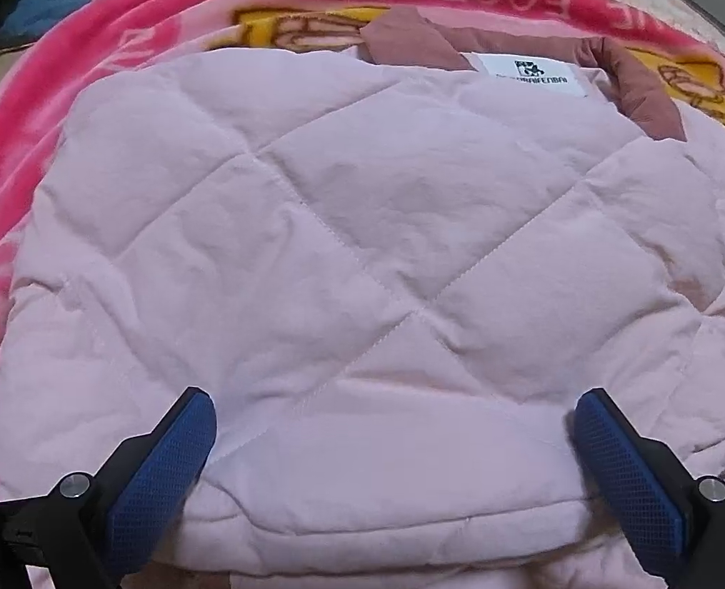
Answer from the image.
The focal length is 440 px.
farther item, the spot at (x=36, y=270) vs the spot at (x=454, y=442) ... the spot at (x=36, y=270)
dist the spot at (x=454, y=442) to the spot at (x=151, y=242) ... 9.5 centimetres
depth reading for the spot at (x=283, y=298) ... 10.5 centimetres
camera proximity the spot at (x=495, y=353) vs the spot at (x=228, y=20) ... the spot at (x=495, y=353)
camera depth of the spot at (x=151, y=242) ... 11.5 centimetres
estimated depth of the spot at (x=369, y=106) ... 14.0 centimetres
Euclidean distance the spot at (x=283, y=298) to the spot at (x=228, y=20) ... 31.7 centimetres
